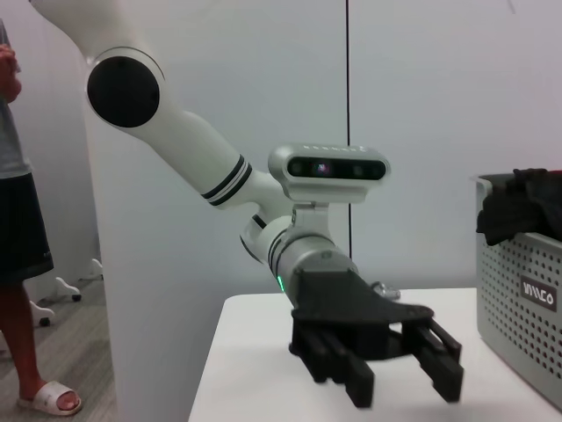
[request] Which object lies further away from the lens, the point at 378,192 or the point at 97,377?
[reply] point at 97,377
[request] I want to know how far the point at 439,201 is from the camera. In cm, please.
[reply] 84.2
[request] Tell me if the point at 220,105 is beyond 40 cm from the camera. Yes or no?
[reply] yes
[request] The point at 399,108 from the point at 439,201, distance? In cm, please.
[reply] 16.0
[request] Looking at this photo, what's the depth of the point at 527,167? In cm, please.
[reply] 82.9
